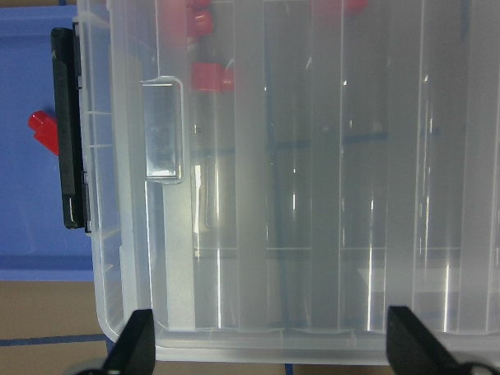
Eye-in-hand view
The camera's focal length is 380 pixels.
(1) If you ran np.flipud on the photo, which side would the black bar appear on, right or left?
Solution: left
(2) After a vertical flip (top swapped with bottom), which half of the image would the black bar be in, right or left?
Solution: left
